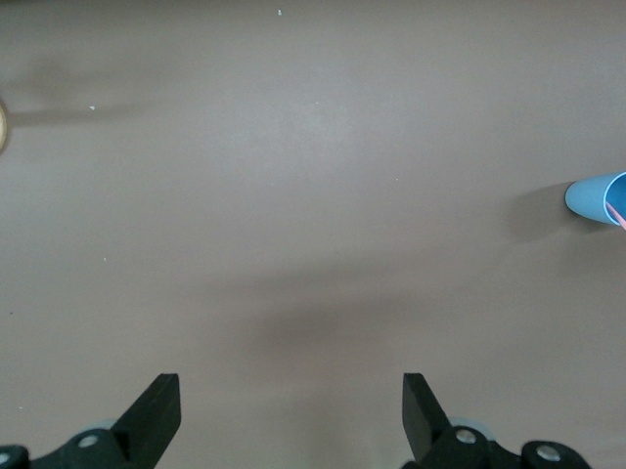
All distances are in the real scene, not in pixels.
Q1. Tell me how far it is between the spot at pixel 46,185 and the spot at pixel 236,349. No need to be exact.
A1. Approx. 16 in.

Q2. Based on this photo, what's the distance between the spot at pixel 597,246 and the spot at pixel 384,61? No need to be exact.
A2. Approx. 18 in.

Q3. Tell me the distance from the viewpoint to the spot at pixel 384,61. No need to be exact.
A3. Approx. 23 in.

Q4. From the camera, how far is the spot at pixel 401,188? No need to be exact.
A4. Approx. 24 in.

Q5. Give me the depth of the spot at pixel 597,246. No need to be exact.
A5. Approx. 24 in.

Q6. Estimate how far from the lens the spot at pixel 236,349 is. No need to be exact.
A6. Approx. 26 in.

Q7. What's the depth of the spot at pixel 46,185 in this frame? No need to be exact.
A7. Approx. 24 in.

